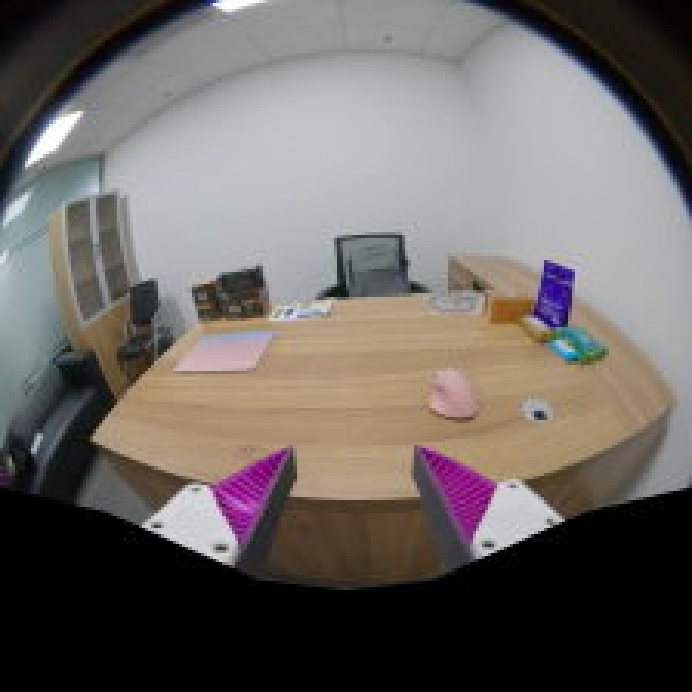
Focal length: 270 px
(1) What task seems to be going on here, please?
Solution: Probably picking up or moving items on a desk
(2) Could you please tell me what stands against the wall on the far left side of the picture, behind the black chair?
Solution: A wooden cabinet with doors
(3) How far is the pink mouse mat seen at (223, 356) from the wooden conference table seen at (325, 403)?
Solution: approximately 34.6 cm
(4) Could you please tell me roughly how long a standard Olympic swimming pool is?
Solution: 50 metres
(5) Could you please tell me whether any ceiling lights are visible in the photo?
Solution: Yes, there are.
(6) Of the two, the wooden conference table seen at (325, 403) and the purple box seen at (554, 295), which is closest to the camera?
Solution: the wooden conference table
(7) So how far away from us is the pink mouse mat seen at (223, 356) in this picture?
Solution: approximately 65.6 cm
